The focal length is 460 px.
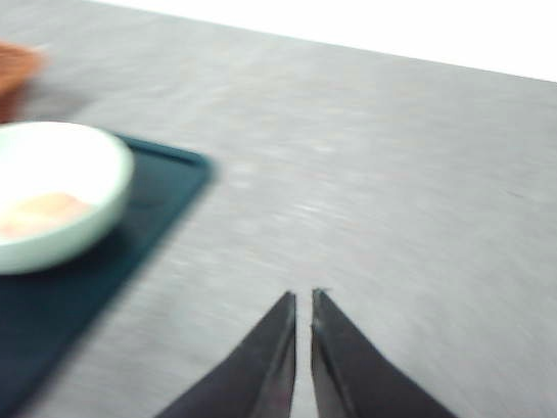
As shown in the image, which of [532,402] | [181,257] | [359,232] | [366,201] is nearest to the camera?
[532,402]

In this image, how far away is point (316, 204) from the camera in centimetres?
40.4

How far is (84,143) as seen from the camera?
0.353 meters

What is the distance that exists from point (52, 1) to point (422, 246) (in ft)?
2.339

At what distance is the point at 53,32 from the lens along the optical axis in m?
0.661

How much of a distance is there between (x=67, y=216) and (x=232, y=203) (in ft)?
0.412

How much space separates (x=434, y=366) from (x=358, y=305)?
63mm

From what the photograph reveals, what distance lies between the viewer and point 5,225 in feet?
1.138

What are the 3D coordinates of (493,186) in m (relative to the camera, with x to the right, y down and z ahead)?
(0.207, -0.022, 0.438)

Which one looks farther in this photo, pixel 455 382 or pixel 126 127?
pixel 126 127

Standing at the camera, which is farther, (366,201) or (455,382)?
(366,201)

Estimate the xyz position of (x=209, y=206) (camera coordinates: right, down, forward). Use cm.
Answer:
(-5.9, -0.2, 39.5)

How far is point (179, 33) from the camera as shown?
2.231 ft

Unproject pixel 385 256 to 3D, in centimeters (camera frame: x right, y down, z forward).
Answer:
(8.4, 3.7, 36.1)

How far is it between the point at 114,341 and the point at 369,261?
0.612 feet

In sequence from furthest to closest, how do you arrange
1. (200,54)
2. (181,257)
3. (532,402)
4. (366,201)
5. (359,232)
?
(200,54) → (366,201) → (359,232) → (181,257) → (532,402)

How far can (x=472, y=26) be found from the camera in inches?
23.88

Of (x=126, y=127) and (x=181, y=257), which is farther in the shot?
(x=126, y=127)

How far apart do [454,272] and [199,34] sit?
51.8 centimetres

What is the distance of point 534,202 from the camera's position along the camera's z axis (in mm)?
421

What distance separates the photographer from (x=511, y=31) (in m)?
0.595

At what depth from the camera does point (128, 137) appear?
456mm

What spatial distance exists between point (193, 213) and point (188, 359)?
5.29 inches
